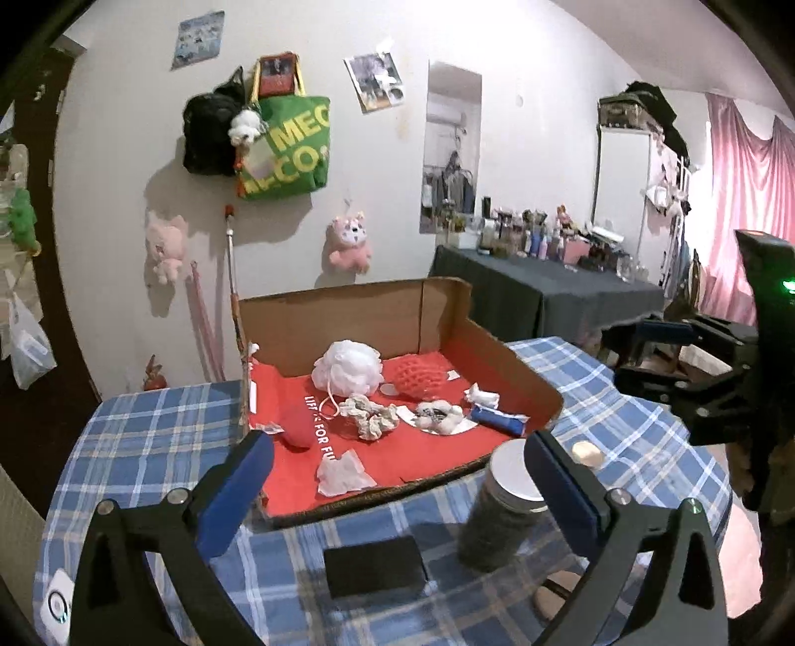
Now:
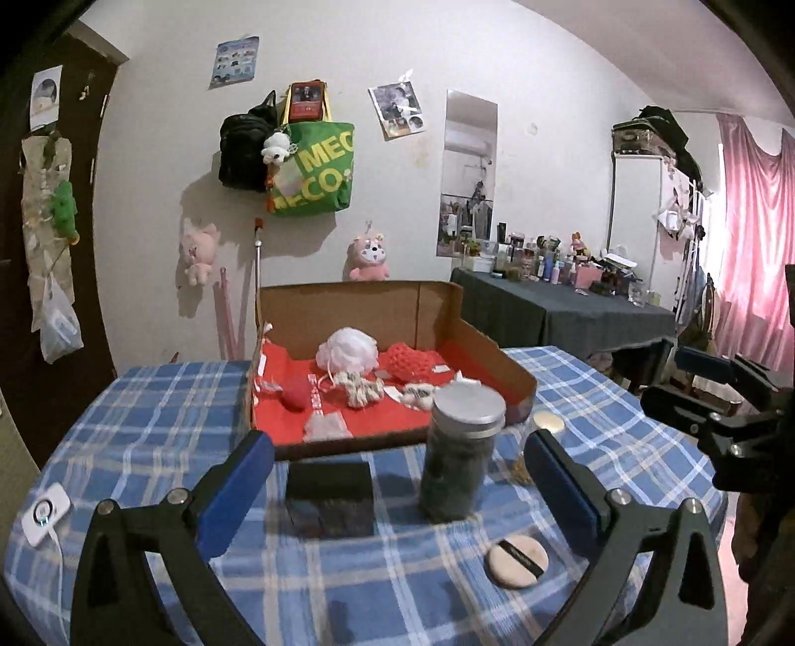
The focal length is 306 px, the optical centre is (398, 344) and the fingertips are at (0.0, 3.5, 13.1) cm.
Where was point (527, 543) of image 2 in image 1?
[568, 577]
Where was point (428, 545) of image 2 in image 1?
[476, 597]
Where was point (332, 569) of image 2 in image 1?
[385, 639]
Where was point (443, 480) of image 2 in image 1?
[492, 542]
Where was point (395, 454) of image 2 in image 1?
[425, 499]
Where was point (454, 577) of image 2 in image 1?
[505, 624]
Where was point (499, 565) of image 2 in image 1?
[547, 606]
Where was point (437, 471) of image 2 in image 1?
[484, 531]
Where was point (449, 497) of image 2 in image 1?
[496, 552]
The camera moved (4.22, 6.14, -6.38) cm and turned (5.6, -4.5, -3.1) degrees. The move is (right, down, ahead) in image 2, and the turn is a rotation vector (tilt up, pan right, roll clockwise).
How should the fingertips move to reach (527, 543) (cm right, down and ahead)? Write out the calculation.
Match in image 1: (568, 577)
Lens distortion: too large to triangulate
Estimated depth ≈ 21.2 cm
Right of the camera ≈ 11.6 cm
Down from the camera ≈ 17.7 cm
From the fingertips = (right, down, depth) - fingertips = (11.6, 17.7, 21.2) - (0.0, 3.5, 13.1) = (11.6, 14.2, 8.1) cm
Would closing now pinch that exact spot? no
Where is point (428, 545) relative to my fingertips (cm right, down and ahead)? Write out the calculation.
Match in image 1: (476, 597)
Lens distortion: too large to triangulate
Estimated depth ≈ 22.5 cm
Right of the camera ≈ 2.7 cm
Down from the camera ≈ 17.6 cm
From the fingertips = (right, down, depth) - fingertips = (2.7, 17.6, 22.5) - (0.0, 3.5, 13.1) = (2.7, 14.1, 9.4) cm
Would closing now pinch that exact spot? no
